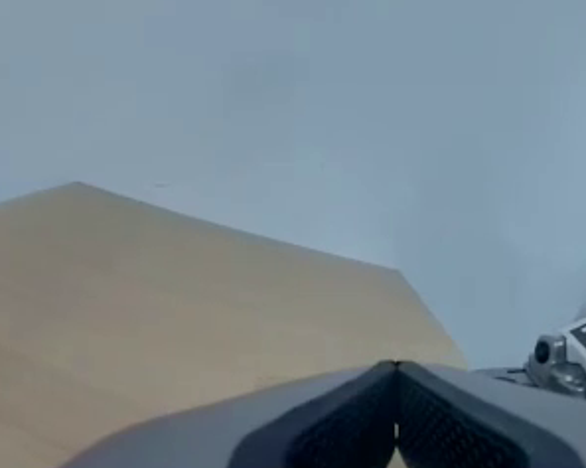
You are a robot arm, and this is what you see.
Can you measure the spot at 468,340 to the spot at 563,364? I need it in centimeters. I get 99.1 cm.
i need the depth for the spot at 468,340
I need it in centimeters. Maybe 97.2 cm.
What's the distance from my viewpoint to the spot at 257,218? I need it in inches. Roughly 33.4 in from the viewpoint.
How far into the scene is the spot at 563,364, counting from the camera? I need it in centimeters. Roughly 15.2 cm.
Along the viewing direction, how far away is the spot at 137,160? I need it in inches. Looks like 32.0 in.
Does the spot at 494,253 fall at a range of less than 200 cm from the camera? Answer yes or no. Yes.
